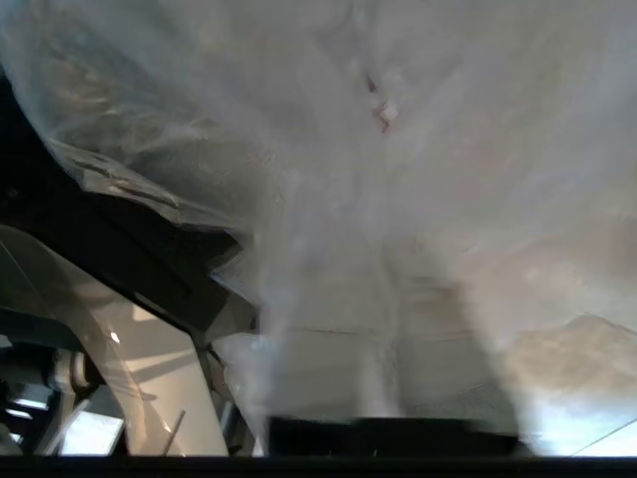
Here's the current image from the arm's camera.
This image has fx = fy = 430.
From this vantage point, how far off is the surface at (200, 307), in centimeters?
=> About 39.9cm
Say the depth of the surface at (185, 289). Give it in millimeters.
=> About 391mm
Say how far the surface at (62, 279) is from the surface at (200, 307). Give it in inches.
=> About 4.6in
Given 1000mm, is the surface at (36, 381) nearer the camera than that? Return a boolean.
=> True
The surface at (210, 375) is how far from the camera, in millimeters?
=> About 420mm
